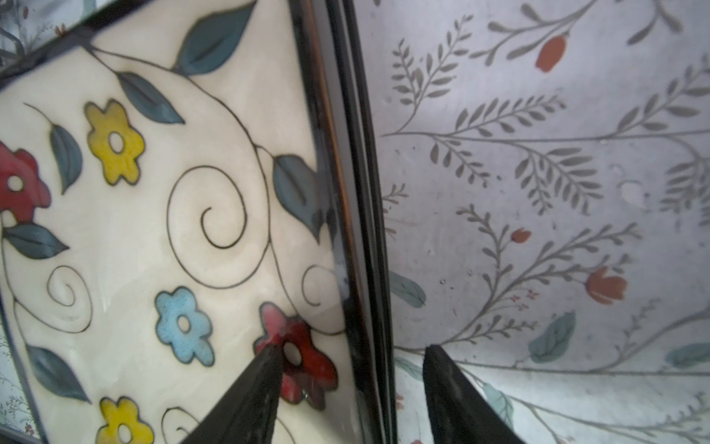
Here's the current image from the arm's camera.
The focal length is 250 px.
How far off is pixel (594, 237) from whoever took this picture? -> Pixel (594, 237) sits about 3.6 in away.
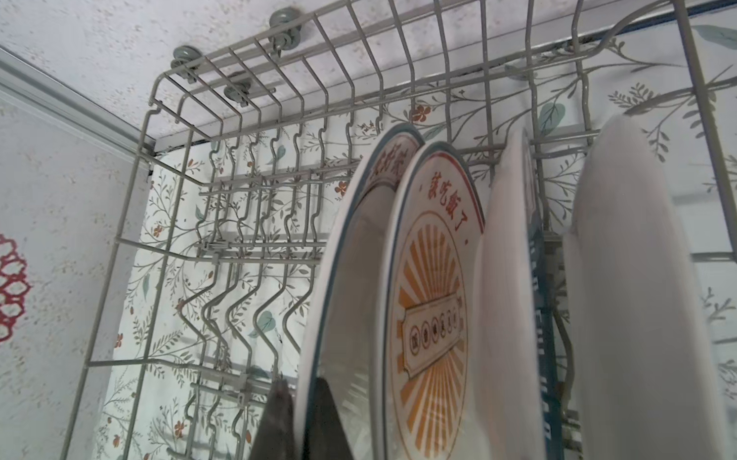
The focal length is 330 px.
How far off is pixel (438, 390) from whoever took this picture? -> Pixel (438, 390) sits about 6.2 in away.
